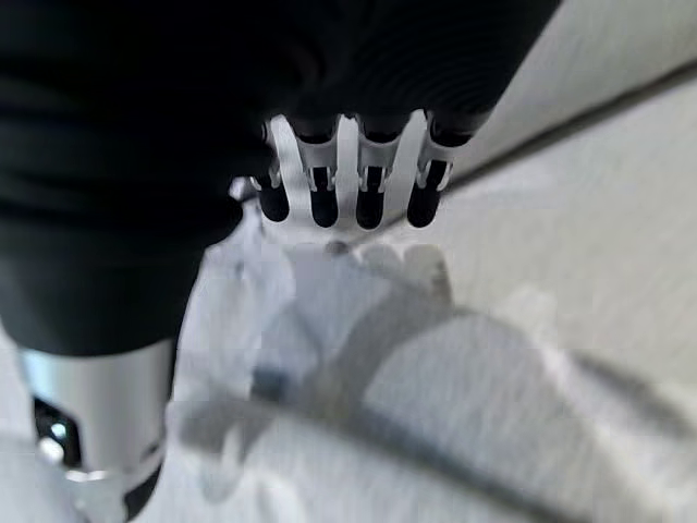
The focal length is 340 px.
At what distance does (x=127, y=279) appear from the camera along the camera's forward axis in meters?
0.064

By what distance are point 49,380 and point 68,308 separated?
2.0cm

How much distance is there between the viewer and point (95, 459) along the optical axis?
0.272 ft

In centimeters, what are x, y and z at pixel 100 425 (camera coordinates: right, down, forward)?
(-5.2, 3.3, 7.8)

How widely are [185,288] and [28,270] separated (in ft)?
0.088

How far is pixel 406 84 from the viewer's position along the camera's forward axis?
0.237ft

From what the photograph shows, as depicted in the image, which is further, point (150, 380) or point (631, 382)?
point (631, 382)

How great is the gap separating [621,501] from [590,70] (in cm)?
26.2

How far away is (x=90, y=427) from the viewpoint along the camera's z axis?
0.255 feet

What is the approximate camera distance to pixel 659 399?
0.636 ft

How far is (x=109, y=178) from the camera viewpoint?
0.170 ft

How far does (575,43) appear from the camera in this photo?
220 mm

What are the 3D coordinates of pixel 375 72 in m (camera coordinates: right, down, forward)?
(0.008, -0.040, 0.068)

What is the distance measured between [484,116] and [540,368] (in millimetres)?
182

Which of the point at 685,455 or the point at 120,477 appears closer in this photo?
the point at 120,477

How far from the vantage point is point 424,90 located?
7.5cm

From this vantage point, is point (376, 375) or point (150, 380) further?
point (376, 375)
